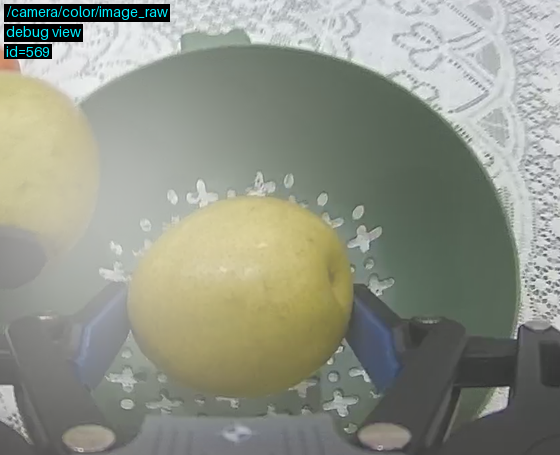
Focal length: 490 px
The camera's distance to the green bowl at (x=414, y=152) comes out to 21.9 centimetres.
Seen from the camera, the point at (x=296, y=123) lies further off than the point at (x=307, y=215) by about 11.6 centimetres.
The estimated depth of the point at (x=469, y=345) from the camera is 9.4 centimetres.
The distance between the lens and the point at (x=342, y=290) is 12.4 centimetres.
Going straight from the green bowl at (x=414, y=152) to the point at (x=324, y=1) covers 21.2 centimetres.
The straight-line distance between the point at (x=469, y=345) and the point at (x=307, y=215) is 5.4 centimetres.
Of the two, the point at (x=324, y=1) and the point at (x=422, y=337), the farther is the point at (x=324, y=1).
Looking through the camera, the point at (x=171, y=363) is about 12.0 centimetres away.
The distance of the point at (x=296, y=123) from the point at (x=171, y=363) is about 15.5 centimetres.
